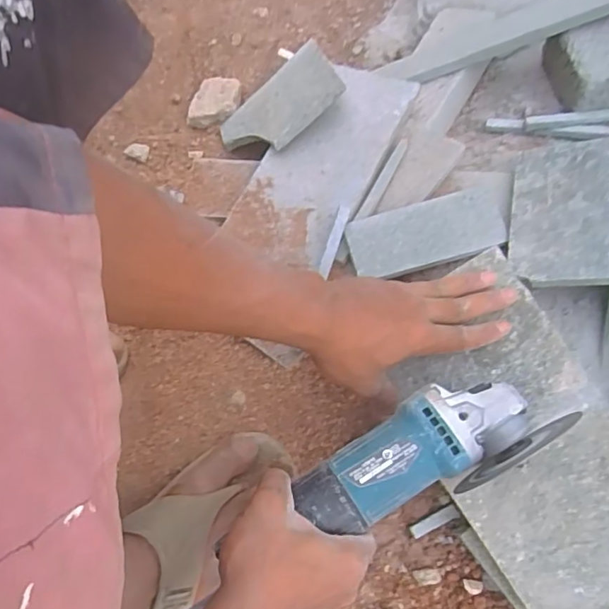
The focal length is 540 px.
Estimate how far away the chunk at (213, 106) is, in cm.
68.3
